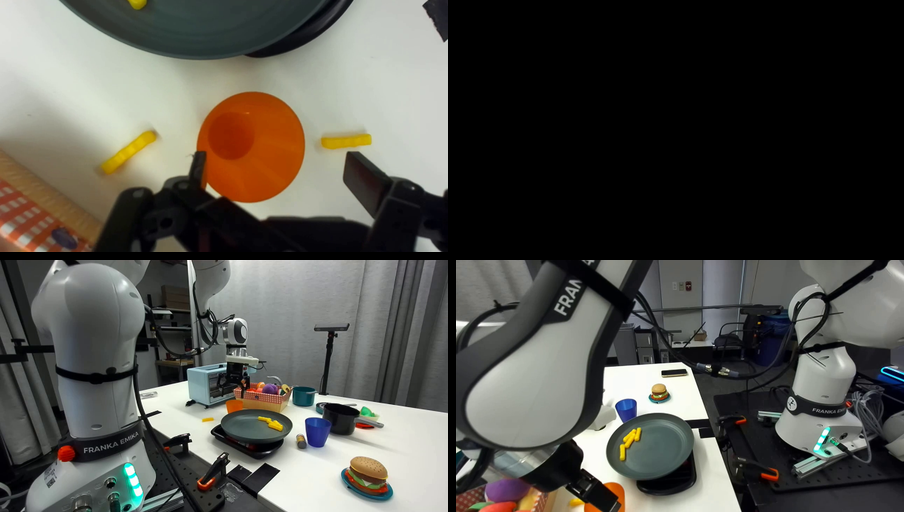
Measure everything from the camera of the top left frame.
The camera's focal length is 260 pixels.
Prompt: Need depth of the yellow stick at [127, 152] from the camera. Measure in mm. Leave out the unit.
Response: 227

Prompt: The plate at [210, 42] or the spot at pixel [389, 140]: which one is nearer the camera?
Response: plate at [210, 42]

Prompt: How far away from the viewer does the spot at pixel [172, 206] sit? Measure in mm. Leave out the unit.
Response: 112

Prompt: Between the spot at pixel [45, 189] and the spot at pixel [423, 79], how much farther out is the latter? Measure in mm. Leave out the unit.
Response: 73

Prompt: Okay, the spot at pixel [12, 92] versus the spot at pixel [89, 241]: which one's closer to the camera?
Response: spot at pixel [89, 241]

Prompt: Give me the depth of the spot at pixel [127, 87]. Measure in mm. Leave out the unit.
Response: 232

